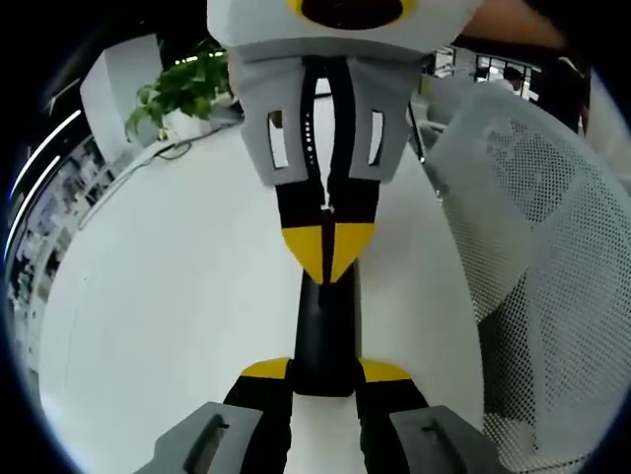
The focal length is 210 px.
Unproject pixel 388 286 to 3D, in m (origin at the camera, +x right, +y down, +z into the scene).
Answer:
(0.048, 0.026, 0.156)

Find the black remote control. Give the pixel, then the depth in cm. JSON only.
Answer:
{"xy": [325, 331], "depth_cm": 13.1}

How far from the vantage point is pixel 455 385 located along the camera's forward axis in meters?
0.103

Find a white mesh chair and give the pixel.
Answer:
[537, 227]

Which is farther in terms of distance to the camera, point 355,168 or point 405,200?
point 405,200

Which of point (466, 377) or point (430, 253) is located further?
point (430, 253)

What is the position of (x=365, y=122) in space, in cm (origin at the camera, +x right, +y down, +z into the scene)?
(1.8, -5.9, 8.2)

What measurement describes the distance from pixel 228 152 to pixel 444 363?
0.456m

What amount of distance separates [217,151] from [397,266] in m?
0.420

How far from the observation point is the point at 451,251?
0.167 metres

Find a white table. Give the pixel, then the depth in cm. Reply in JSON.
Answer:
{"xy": [177, 296], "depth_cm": 16.7}

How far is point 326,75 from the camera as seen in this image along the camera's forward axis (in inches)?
2.93

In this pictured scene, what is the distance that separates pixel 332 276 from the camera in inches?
5.41

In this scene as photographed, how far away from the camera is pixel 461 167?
193 millimetres

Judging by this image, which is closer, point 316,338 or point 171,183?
point 316,338

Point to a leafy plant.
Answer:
[182,89]

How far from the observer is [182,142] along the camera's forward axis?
1.596 ft

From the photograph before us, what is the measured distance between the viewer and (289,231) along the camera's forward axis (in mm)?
108

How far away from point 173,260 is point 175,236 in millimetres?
41

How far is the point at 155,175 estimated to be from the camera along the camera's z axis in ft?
1.233

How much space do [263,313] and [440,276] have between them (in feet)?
0.478
